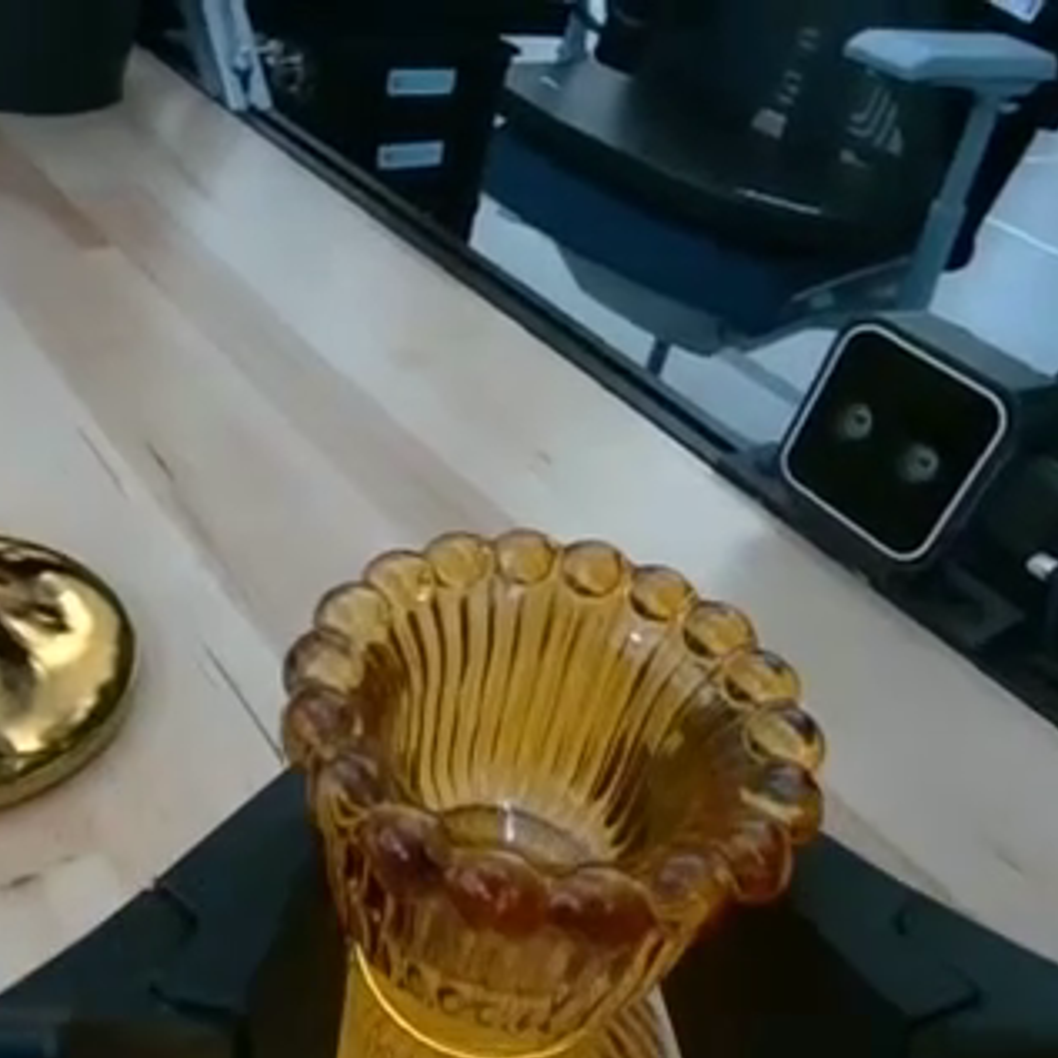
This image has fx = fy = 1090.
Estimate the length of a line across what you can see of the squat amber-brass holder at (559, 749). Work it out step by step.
Physical size ≈ 3.3 cm
Opposite edges: (328, 866), (789, 866)
Size in pixels = 789 − 328 = 461 px
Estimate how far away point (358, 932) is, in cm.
8.7
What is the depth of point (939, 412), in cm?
22.7
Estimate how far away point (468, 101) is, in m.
0.694
